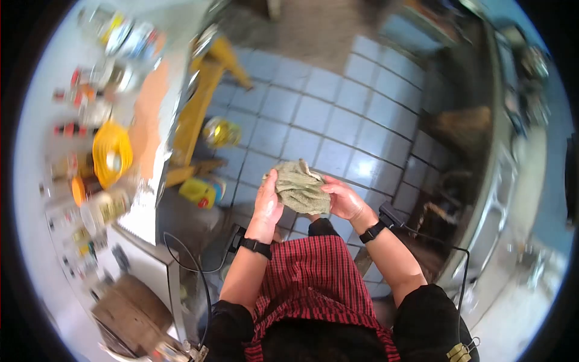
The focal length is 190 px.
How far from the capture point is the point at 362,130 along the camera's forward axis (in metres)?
1.119

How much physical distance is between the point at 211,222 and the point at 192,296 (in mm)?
546

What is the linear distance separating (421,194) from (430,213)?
231mm

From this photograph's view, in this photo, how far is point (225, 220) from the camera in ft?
3.838

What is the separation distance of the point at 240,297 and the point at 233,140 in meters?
0.893

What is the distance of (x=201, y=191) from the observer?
894 mm

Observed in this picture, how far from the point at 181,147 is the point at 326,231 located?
28.16 inches

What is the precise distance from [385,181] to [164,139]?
4.184 ft

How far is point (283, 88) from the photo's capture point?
1.067m

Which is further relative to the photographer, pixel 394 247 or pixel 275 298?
pixel 275 298

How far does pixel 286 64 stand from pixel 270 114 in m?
0.363

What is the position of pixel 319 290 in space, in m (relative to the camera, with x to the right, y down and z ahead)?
(0.080, 0.386, 0.572)

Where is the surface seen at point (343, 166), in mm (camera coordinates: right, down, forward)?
(299, -93, 1161)

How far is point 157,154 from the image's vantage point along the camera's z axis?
1.272ft

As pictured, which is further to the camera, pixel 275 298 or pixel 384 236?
pixel 275 298

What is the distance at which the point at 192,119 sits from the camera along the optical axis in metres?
0.547

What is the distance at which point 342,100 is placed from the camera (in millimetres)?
1086

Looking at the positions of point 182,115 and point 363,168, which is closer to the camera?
point 182,115

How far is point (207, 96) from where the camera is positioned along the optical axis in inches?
21.36

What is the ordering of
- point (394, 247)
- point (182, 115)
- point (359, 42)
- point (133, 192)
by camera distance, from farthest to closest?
point (359, 42), point (182, 115), point (133, 192), point (394, 247)

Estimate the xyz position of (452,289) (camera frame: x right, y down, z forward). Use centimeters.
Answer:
(87.2, 60.6, 62.1)

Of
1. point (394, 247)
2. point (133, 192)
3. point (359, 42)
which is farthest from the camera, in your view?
point (359, 42)

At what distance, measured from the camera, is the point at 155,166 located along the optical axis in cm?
39.2
